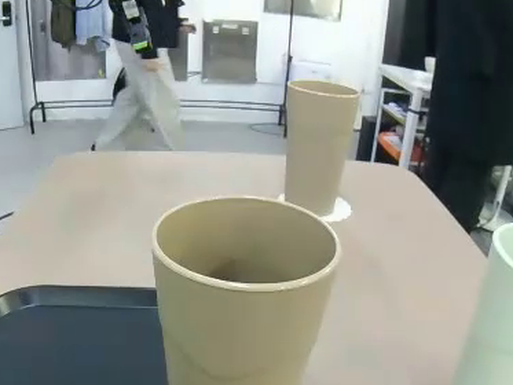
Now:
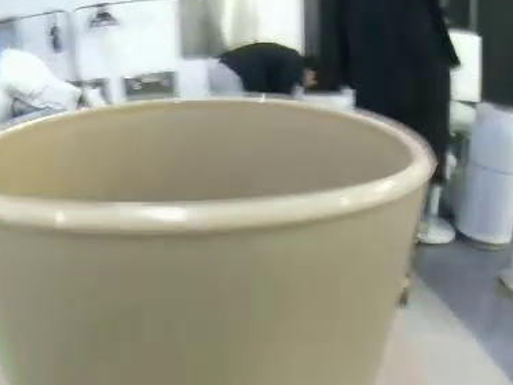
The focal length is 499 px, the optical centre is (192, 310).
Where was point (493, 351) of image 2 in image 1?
out of view
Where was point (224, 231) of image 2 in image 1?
moved
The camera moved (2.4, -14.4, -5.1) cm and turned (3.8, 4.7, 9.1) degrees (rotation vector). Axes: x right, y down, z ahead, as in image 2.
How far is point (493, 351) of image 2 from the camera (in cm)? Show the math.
Same point in image 1: out of view, so can't triangulate
Depth by eye ~ 188.9 cm
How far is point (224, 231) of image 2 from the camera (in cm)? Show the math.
Same point in image 1: it moved, so can't triangulate
Depth by eye ~ 4.9 cm
